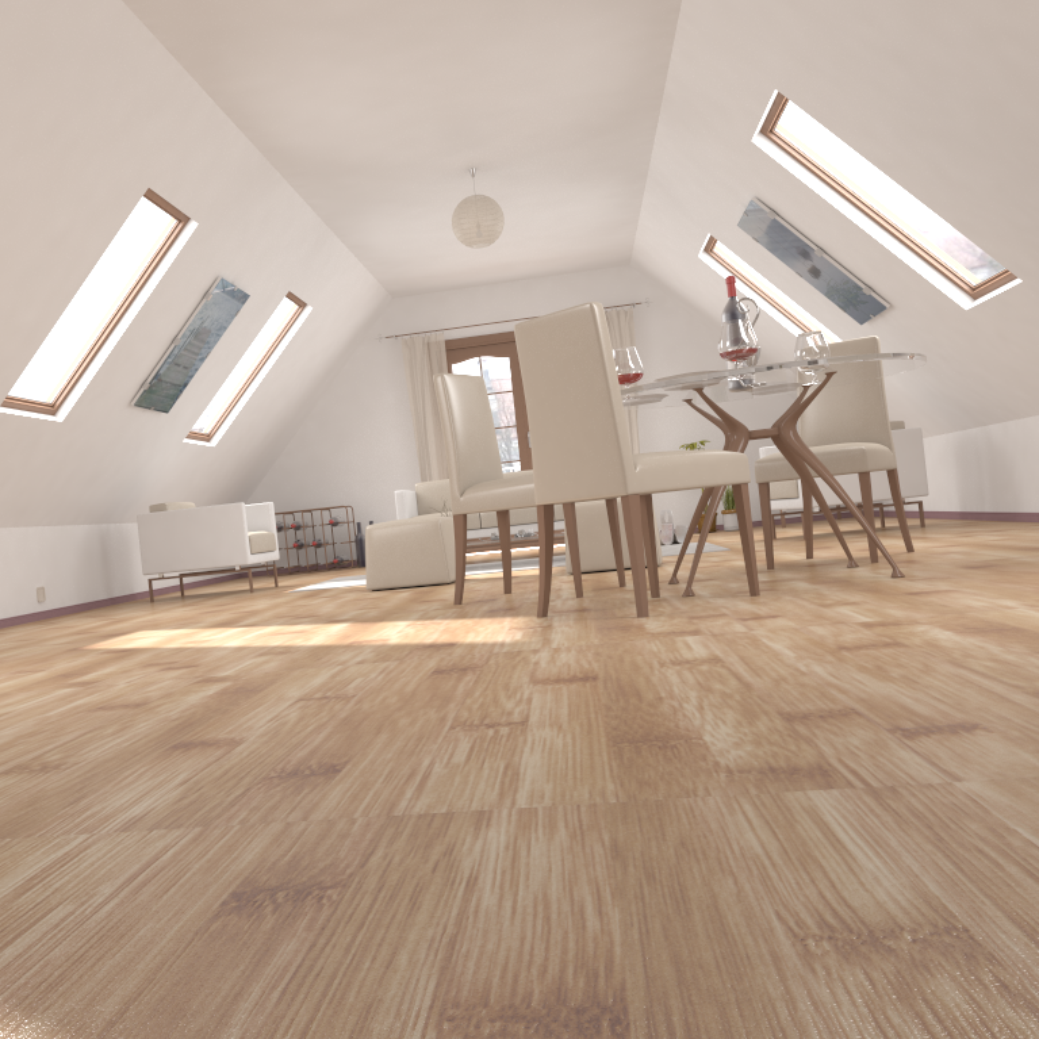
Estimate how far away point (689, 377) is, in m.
4.34
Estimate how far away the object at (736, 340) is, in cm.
423.2
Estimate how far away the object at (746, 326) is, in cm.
460.3
